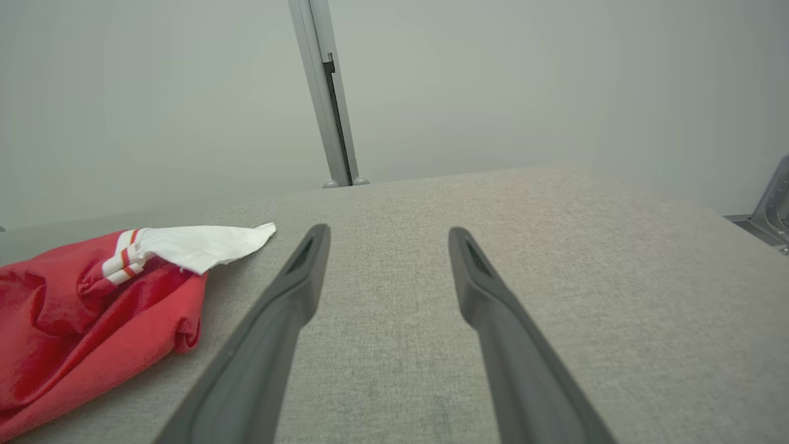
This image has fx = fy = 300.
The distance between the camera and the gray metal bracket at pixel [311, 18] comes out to 524 mm.
